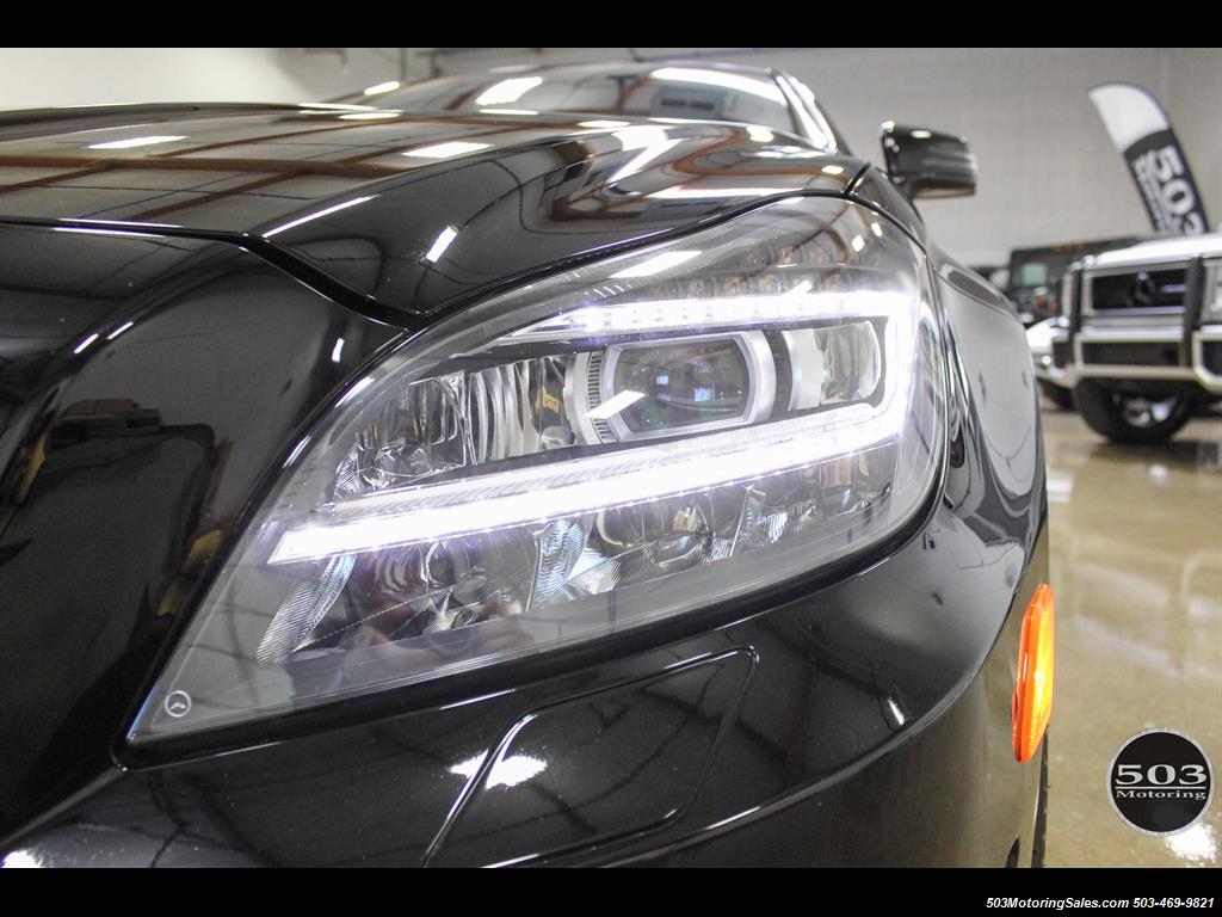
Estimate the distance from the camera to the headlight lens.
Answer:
Somewhere near 91.8 centimeters.
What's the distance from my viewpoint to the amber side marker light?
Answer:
The amber side marker light sits about 105.6 centimeters away.
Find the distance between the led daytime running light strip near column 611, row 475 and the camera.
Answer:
It's roughly 92.0 centimeters from the lens.
